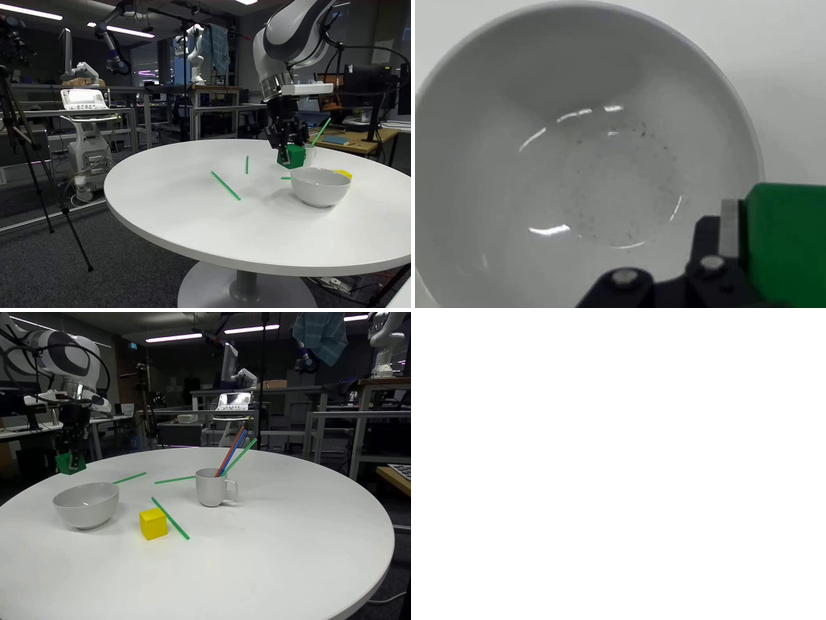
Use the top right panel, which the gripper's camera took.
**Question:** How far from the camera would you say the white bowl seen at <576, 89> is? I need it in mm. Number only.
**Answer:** 288

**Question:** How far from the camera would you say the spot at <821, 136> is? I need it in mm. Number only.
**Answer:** 298

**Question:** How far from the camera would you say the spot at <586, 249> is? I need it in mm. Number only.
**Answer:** 308

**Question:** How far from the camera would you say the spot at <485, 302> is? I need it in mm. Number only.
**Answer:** 269

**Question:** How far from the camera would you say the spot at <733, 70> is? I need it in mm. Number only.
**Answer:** 311

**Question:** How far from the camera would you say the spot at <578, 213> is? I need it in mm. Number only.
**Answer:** 311

